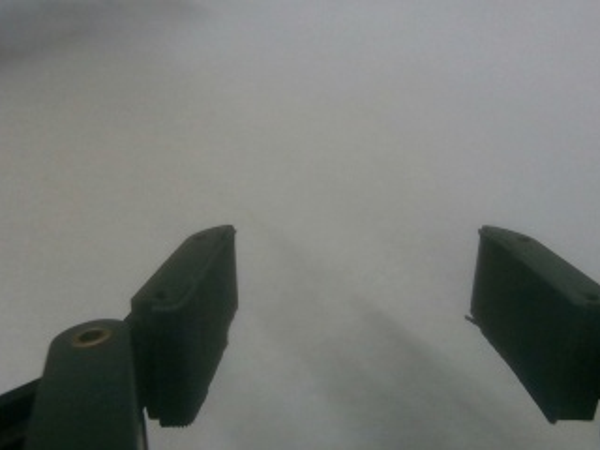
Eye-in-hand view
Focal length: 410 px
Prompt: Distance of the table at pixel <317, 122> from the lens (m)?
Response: 0.202 meters

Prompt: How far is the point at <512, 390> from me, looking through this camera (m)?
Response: 0.119 meters

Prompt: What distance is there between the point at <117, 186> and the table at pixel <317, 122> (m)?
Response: 0.097 meters

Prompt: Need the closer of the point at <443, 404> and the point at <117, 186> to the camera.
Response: the point at <443, 404>

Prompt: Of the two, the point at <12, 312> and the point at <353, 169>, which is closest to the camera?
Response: the point at <12, 312>

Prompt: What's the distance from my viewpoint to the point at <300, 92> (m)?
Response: 0.217 meters

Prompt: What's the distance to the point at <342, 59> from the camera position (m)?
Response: 0.235 meters

